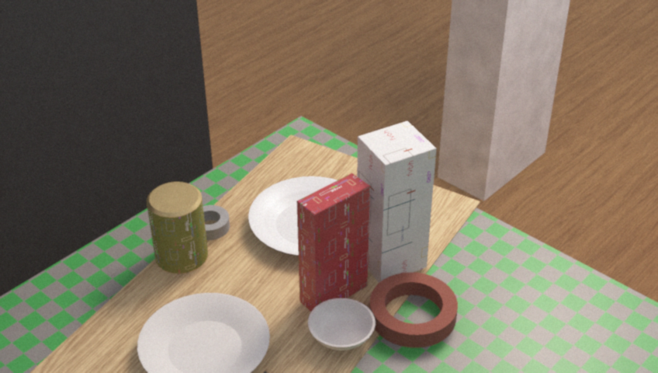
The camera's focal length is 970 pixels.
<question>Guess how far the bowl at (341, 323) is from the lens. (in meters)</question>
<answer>1.26 m</answer>
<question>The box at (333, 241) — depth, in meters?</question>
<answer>1.22 m</answer>
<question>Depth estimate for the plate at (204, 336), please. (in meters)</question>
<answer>1.25 m</answer>
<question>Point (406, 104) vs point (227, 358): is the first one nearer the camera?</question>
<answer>no</answer>
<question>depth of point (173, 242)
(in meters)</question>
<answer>1.30 m</answer>
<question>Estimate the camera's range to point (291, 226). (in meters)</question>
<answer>1.42 m</answer>
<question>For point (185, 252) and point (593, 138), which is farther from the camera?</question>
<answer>point (593, 138)</answer>
